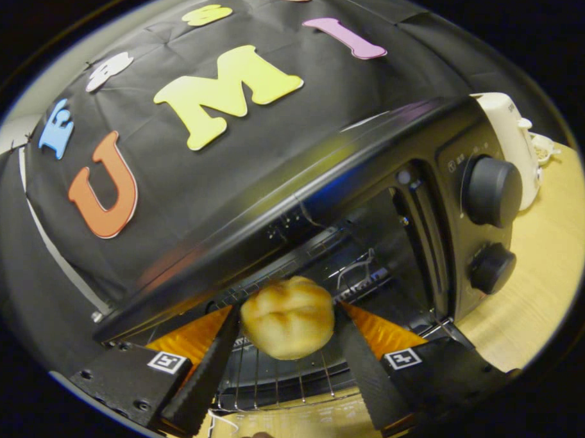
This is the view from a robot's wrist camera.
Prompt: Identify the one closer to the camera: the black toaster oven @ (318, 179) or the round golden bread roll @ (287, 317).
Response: the black toaster oven

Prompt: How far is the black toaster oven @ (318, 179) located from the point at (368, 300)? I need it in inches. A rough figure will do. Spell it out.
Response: seven inches

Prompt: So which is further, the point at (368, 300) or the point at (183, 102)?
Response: the point at (183, 102)

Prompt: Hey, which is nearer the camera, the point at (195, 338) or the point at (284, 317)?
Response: the point at (195, 338)

